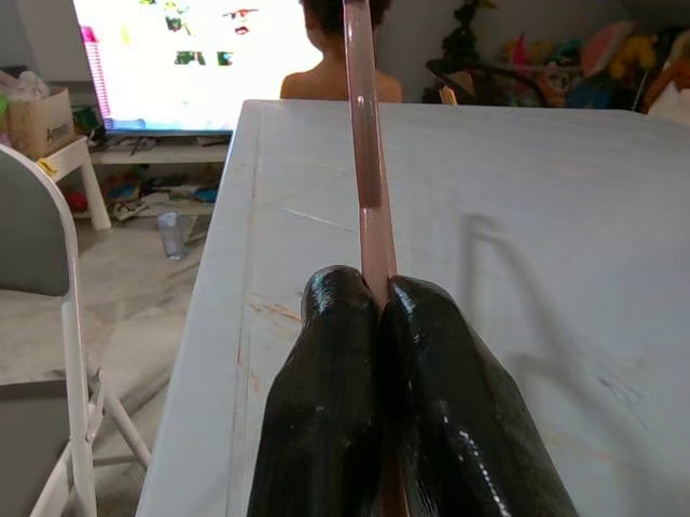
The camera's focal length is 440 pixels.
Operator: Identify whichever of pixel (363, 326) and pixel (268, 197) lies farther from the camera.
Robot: Pixel (268, 197)
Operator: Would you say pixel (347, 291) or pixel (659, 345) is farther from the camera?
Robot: Pixel (659, 345)
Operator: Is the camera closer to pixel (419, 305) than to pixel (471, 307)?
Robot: Yes
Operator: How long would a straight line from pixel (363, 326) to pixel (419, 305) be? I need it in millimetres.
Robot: ~11 mm
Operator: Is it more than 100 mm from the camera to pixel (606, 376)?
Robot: Yes
